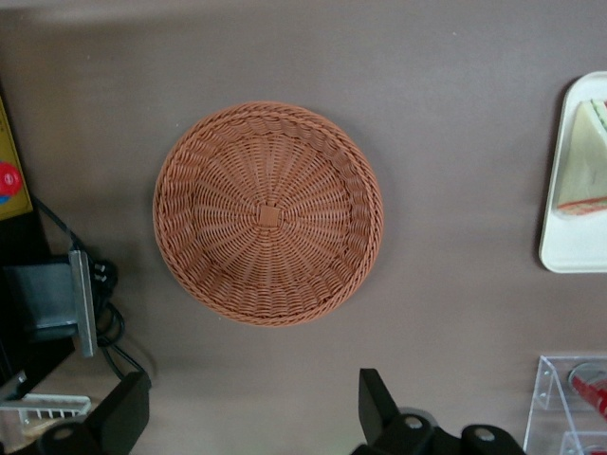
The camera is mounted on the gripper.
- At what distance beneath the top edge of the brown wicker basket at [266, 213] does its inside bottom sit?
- approx. 4.7 centimeters
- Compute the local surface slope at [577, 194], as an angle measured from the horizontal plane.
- approx. 18°
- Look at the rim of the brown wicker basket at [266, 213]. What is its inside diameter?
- approx. 27.7 centimeters
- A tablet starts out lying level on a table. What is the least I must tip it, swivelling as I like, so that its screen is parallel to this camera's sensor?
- approx. 15°
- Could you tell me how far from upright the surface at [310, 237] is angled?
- approx. 88°
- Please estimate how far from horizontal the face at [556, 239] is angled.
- approx. 2°
